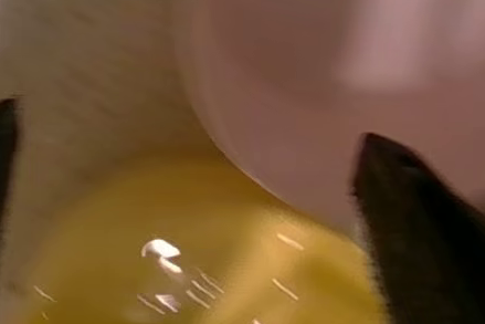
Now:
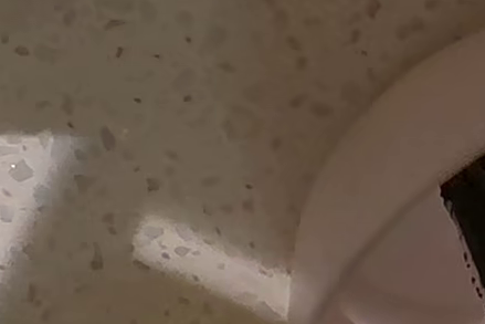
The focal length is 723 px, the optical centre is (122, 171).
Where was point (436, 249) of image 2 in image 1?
out of view
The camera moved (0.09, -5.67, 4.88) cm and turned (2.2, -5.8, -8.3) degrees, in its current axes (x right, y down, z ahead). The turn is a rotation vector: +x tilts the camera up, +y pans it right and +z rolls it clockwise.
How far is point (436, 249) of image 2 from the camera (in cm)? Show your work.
In image 1: out of view, so can't triangulate
Depth by eye ~ 15.0 cm
